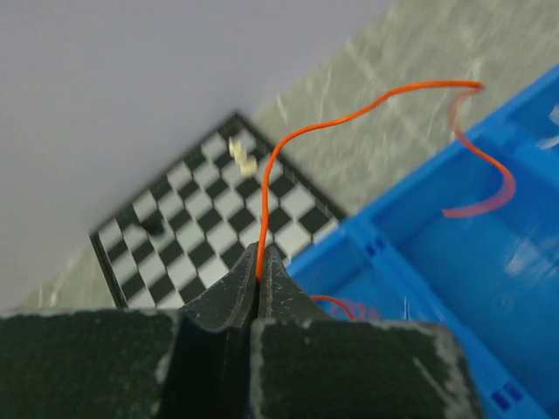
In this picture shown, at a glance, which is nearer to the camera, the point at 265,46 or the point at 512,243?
the point at 512,243

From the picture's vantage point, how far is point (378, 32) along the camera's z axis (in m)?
0.559

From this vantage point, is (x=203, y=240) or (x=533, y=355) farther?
(x=203, y=240)

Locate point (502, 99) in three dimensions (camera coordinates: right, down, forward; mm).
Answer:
(289, -144, 435)

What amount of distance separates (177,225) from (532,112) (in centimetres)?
44.1

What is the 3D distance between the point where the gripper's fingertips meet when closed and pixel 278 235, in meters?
0.287

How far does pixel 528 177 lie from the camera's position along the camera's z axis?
291mm

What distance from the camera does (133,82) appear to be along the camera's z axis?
44.2 cm

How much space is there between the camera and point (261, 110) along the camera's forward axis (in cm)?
57.3

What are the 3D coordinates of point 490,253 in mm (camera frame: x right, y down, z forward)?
(226, 45, 361)

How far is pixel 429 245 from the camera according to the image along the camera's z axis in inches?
15.17

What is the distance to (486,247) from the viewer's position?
36.5 centimetres

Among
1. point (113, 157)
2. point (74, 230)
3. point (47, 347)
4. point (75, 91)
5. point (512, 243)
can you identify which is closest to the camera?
point (47, 347)

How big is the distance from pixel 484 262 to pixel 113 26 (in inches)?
19.21

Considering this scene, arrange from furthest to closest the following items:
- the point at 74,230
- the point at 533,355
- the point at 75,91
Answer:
1. the point at 74,230
2. the point at 75,91
3. the point at 533,355

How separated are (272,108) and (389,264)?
0.366 meters

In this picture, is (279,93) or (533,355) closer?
(533,355)

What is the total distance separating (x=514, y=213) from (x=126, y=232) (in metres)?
0.510

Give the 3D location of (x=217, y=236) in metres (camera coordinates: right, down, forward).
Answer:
(-0.083, 0.034, 0.466)

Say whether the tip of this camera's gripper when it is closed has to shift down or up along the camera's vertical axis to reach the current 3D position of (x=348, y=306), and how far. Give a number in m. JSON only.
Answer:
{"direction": "down", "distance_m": 0.090}

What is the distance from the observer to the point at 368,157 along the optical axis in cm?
46.5

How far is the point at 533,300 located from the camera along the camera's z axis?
33.1 cm

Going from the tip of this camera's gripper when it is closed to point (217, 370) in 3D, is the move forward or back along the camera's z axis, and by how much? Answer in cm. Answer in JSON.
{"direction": "back", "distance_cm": 9.6}

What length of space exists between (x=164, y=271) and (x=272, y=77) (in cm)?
34.3

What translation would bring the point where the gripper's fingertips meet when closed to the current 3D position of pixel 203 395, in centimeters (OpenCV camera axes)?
(-0.5, 0.9, -10.1)

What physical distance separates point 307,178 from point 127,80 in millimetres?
265

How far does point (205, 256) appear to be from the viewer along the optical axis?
45.9 cm
